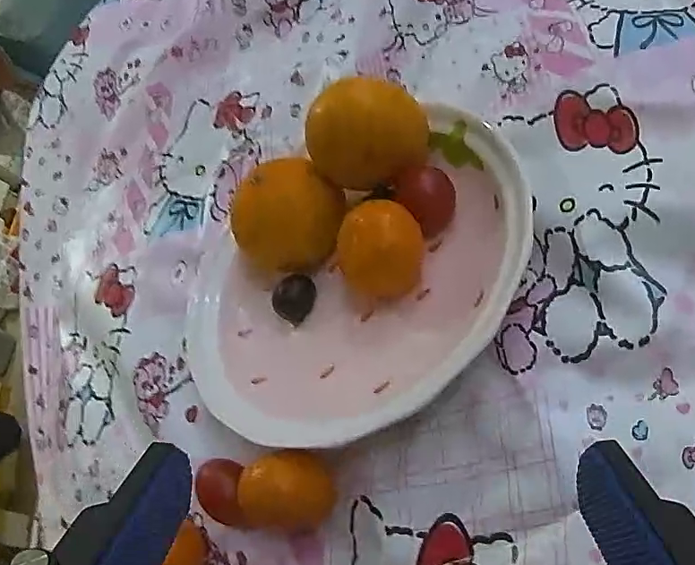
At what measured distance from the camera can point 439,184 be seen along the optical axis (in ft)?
0.86

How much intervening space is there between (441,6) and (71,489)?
0.41m

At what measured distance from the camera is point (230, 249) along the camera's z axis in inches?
13.05

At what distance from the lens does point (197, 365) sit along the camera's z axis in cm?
28.6

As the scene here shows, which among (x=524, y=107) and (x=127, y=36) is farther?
(x=127, y=36)

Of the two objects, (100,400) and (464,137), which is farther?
(100,400)

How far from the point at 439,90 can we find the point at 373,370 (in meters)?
0.17

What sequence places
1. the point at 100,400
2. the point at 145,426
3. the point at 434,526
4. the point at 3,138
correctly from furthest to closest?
the point at 3,138 > the point at 100,400 > the point at 145,426 > the point at 434,526

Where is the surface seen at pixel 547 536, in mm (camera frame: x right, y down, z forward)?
(71, 91, 174)

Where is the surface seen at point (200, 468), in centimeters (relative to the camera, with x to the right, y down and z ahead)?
(-7.7, 9.5, 26.6)

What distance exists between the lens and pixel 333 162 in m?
0.28

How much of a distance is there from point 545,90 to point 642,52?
0.06 metres

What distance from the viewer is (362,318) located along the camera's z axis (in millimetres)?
276

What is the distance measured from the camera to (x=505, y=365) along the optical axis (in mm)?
213

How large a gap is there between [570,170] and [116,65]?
46.6 centimetres

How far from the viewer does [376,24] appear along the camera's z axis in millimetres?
341

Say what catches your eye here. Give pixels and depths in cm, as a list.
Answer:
- red tomato [427, 198]: 26.4 cm
- dark grape [294, 296]: 29.4 cm

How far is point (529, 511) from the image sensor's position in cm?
18.3
